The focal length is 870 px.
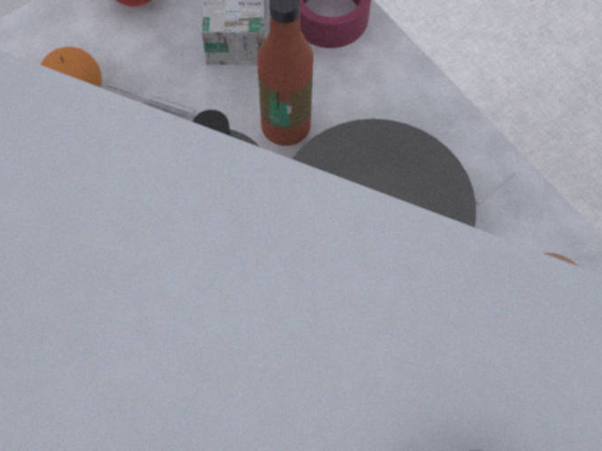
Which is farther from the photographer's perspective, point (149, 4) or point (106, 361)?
point (149, 4)

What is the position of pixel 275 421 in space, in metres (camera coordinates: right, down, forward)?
(-0.010, 0.075, 0.330)

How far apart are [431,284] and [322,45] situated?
772mm

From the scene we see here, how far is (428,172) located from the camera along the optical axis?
1.006m

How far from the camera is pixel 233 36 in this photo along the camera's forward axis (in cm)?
102.2

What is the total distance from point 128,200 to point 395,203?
0.114 metres

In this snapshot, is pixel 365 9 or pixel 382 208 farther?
pixel 365 9

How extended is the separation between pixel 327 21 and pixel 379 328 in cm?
75.8

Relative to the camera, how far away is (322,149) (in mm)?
1009

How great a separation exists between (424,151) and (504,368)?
689 millimetres

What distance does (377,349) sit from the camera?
34.2 centimetres

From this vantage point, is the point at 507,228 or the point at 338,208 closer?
the point at 338,208

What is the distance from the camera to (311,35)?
1.074 meters

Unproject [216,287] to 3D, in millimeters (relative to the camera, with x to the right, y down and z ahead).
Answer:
(-34, 25, 352)

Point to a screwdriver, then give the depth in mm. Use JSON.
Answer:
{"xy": [163, 103], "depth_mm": 1040}

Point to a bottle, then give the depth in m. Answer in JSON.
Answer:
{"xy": [285, 76], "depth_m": 0.900}

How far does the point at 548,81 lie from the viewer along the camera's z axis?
6.653 ft

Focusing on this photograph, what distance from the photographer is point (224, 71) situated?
3.520 feet

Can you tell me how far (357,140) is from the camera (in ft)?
3.339
